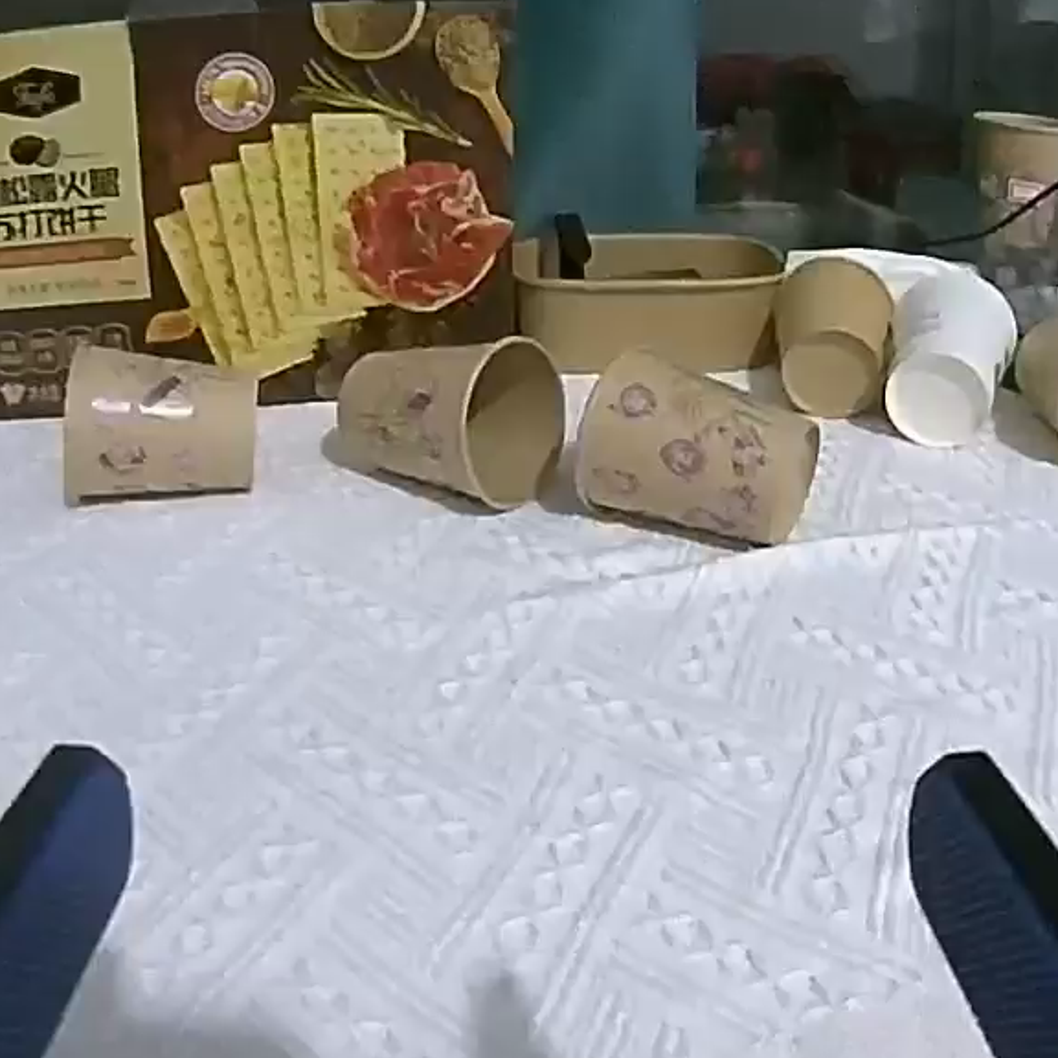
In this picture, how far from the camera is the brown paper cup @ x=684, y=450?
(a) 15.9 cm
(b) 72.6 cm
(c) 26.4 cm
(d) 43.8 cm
(d) 43.8 cm
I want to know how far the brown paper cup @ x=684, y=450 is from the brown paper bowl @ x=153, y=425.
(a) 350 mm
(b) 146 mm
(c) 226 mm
(c) 226 mm
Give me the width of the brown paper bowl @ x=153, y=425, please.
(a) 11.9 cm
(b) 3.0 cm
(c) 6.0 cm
(c) 6.0 cm
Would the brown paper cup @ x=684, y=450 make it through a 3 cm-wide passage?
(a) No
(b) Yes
(a) No
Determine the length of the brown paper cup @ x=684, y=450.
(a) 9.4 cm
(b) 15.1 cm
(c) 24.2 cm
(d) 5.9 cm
(a) 9.4 cm
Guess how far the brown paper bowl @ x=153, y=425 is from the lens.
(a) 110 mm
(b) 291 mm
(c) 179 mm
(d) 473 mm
(d) 473 mm
